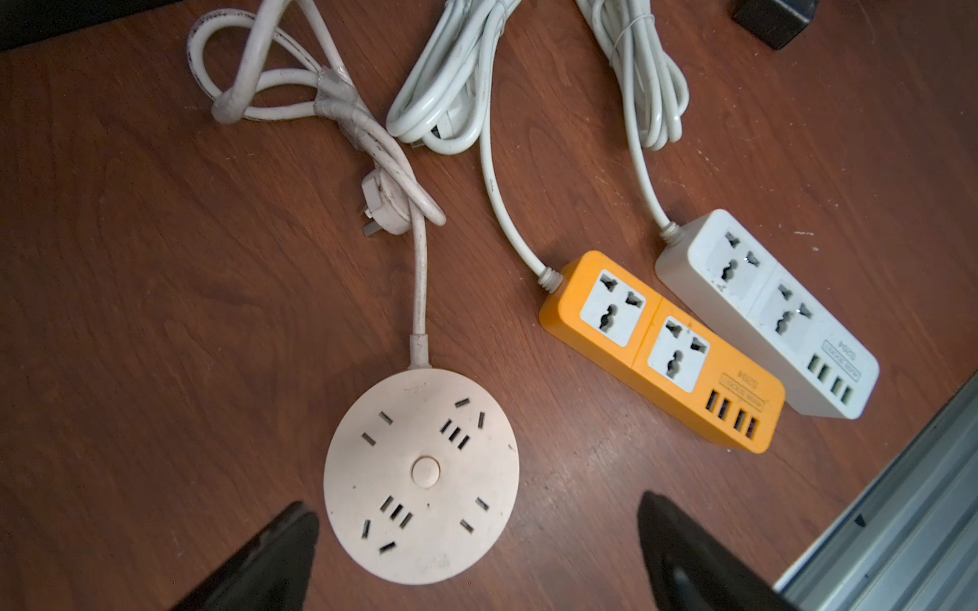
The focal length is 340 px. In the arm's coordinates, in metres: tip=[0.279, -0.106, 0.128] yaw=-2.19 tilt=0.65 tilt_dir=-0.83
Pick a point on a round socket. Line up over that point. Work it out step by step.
Round socket: at (420, 476)
Going straight down, the gripper lands at: (456, 442)
Offset right in the image ~ -0.018 m
Offset up in the image ~ -0.014 m
Image right, in the arm's axes = (cos(yaw), sin(yaw)) = (cos(-2.19), sin(-2.19)) = (-0.580, -0.814)
Image up, in the arm's axes = (-sin(yaw), cos(yaw)) = (0.814, -0.580)
Move = offset right * image right + offset up * image up = -0.018 * (-0.580, -0.814) + (-0.014) * (0.814, -0.580) = (-0.001, 0.023) m
Goal = tip + move = (0.279, -0.106) + (-0.001, 0.023) = (0.278, -0.083) m
Distance to move = sqrt((-0.001)**2 + 0.023**2) = 0.023 m
Lined up to begin with (within 0.02 m)? 0.023 >= 0.02, so no
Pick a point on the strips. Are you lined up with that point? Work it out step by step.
Strips: at (661, 349)
Going straight down, the gripper lands at: (456, 442)
Offset right in the image ~ 0.123 m
Offset up in the image ~ 0.046 m
Image right, in the arm's axes = (cos(yaw), sin(yaw)) = (cos(-2.19), sin(-2.19)) = (-0.580, -0.814)
Image up, in the arm's axes = (-sin(yaw), cos(yaw)) = (0.814, -0.580)
Move = offset right * image right + offset up * image up = 0.123 * (-0.580, -0.814) + 0.046 * (0.814, -0.580) = (-0.034, -0.127) m
Goal = tip + move = (0.279, -0.106) + (-0.034, -0.127) = (0.245, -0.233) m
Distance to move = sqrt((-0.034)**2 + (-0.127)**2) = 0.131 m
Lined up (within 0.02 m)? 0.131 >= 0.02, so no
